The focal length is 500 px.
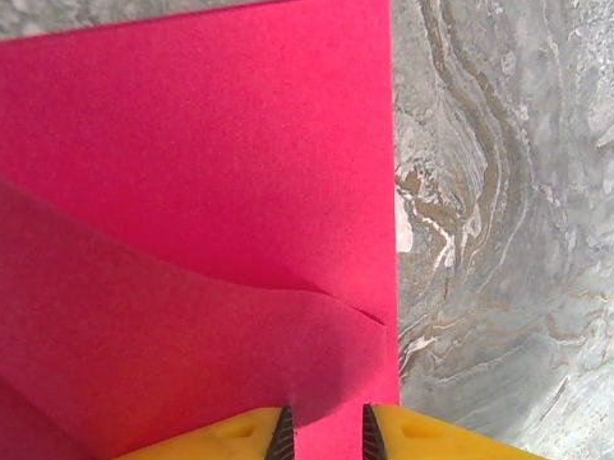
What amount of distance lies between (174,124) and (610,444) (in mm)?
333

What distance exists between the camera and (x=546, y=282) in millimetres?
163

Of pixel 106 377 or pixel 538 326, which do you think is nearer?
pixel 106 377

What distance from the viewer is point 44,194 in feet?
0.187

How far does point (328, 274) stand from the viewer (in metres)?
0.090

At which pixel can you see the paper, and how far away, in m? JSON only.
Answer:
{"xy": [160, 167], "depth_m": 0.065}

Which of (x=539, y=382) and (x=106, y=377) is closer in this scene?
(x=106, y=377)

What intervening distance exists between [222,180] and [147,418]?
3.6cm

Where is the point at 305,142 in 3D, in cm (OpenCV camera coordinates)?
(0.0, -1.4, 7.9)

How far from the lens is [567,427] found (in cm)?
22.0

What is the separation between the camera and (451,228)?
0.384 ft

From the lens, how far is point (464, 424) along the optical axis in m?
0.147

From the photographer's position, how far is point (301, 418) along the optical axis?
0.308 feet

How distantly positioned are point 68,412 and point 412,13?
3.36 inches

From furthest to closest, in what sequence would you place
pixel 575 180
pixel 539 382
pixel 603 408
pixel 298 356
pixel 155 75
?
pixel 603 408
pixel 539 382
pixel 575 180
pixel 298 356
pixel 155 75

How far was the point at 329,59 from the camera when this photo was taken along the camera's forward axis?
0.257ft

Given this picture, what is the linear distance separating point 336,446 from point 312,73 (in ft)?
0.243

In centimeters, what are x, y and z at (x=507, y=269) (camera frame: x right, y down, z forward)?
(5.7, 1.1, 14.2)
